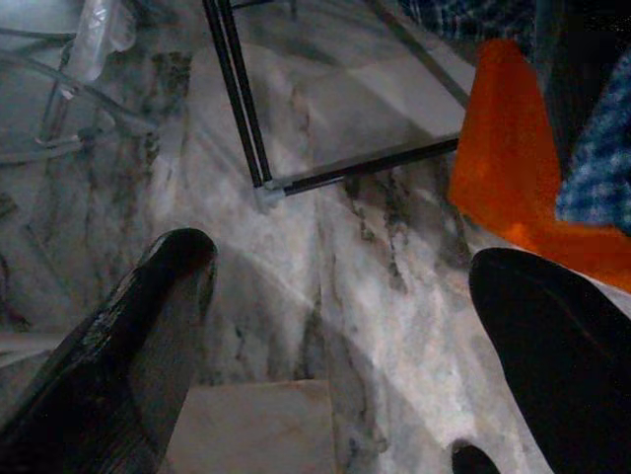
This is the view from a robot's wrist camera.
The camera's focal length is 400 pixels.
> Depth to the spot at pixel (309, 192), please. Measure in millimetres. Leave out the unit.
793
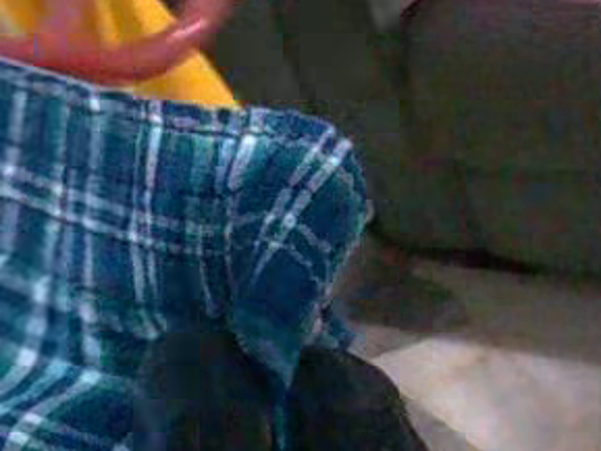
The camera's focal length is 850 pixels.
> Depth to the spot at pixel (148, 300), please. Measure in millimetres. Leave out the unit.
114
